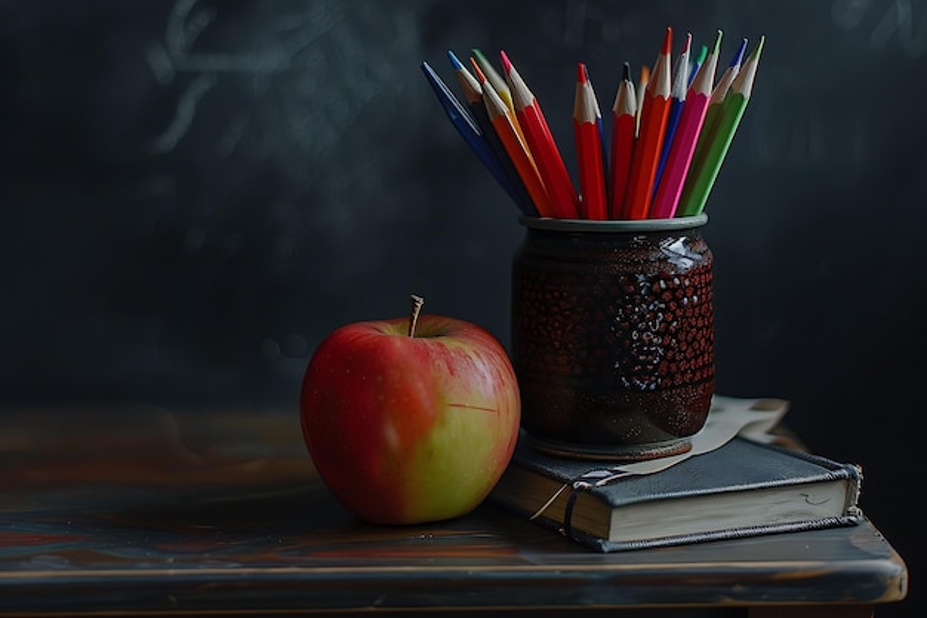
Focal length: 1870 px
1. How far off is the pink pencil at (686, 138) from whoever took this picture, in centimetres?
73.2
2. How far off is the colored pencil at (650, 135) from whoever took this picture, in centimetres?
72.8
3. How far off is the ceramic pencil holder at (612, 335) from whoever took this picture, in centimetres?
73.7
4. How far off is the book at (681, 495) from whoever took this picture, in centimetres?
69.7
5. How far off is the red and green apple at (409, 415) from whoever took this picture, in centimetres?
69.1
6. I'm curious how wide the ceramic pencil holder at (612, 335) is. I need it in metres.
0.080
